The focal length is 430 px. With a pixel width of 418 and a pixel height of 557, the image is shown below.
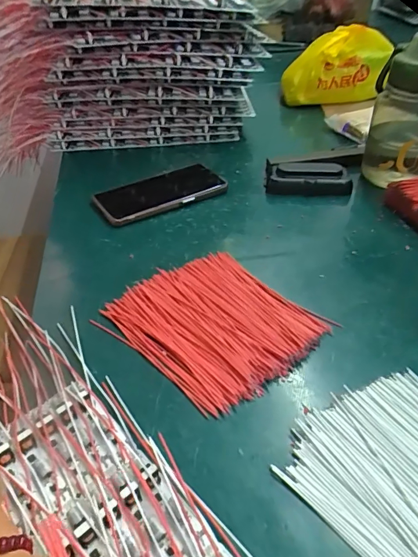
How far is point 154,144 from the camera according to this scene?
671 mm

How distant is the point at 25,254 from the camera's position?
2.604 ft

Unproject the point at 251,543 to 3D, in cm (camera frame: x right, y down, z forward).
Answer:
(2.4, 15.1, 24.3)

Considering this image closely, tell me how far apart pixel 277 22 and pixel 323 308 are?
0.889 metres

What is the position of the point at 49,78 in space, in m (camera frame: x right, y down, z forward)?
(-0.226, -0.283, 0.602)

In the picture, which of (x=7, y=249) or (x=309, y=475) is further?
(x=7, y=249)

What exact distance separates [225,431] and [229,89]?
0.506m

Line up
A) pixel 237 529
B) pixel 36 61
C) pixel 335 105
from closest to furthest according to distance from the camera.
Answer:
pixel 237 529, pixel 36 61, pixel 335 105

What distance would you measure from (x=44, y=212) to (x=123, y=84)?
971 millimetres

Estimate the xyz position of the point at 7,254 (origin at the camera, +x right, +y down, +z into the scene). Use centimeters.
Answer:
(-38.3, -4.6, 80.6)

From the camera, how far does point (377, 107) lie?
54.0cm

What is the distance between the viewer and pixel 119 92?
62.1cm

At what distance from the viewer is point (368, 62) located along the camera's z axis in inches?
28.15

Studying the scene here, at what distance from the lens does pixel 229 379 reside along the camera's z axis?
32.3 centimetres

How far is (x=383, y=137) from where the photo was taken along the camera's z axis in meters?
0.549

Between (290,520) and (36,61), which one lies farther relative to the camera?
(36,61)

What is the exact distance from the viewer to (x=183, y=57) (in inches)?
23.41

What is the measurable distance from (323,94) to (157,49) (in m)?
0.306

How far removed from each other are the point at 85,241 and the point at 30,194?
110.8 centimetres

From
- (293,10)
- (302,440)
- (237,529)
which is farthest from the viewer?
(293,10)

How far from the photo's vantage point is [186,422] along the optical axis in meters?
0.302

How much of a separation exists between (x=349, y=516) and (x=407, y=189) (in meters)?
0.367

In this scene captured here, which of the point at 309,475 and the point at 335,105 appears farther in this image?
the point at 335,105
